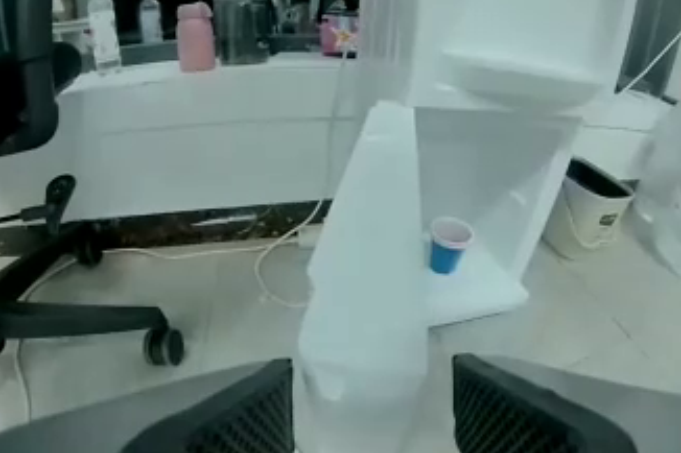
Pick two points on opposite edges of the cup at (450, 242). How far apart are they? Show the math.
True span ≈ 10.0 cm
Opposite edges: (449, 274), (452, 218)
Span in the image = √((452 - 449)² + (274 - 218)²) = 56 px
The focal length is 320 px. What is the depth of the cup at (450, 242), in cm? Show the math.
Distance from the camera = focal length · true span / span in the image = 320 · 10.0 / 56 = 57.1 cm
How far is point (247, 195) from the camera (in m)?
0.649
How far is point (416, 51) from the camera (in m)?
0.276
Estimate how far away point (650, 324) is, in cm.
53.6
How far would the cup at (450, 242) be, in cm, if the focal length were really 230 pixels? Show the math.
Distance from the camera = focal length · true span / span in the image = 230 · 10.0 / 56 = 41.1 cm
